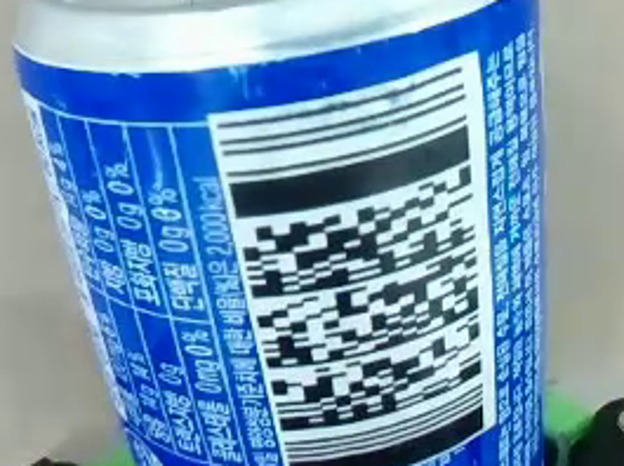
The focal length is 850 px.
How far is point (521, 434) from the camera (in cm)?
9.8
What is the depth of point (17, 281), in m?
0.17
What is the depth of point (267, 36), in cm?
7.5
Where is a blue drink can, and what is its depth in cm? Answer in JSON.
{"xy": [281, 92], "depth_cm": 7.6}
